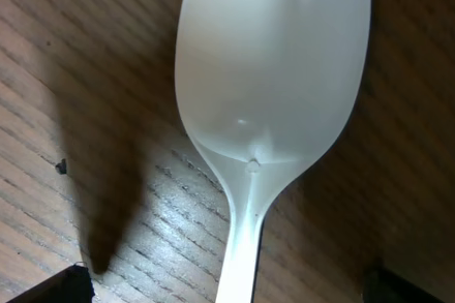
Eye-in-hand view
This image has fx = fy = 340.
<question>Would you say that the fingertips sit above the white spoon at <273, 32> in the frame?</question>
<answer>no</answer>
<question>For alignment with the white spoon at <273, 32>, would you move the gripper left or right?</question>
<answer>right</answer>
